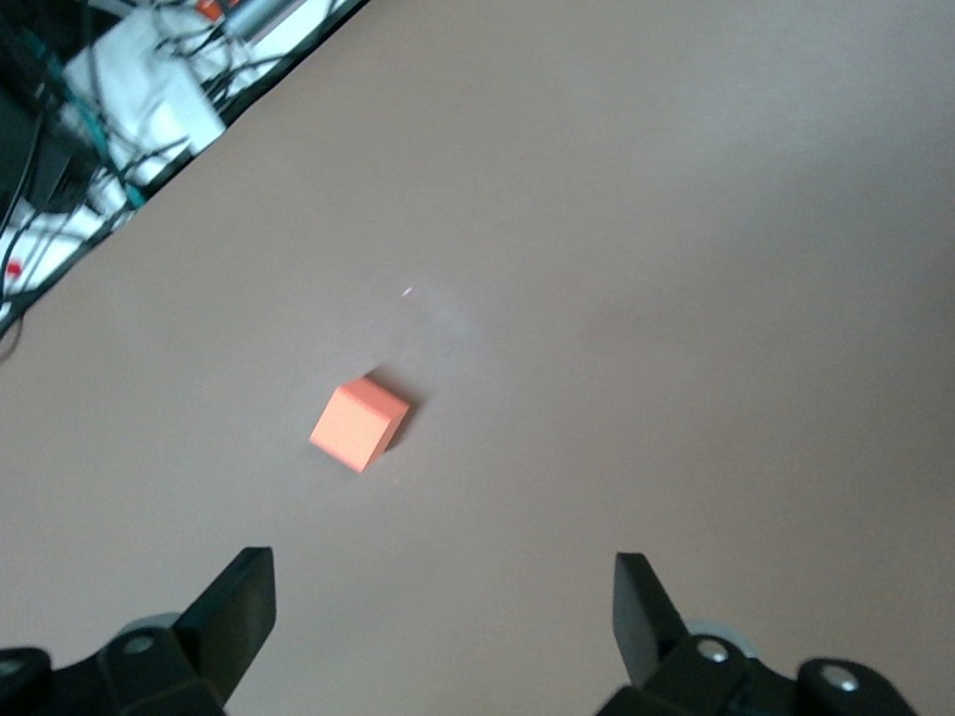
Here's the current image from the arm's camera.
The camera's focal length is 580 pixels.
how far ahead along the gripper direction is the orange block
Answer in inches.
14.7 inches forward.
Which way should I jog the tool to line it up with the orange block, left or right?
My answer: left.
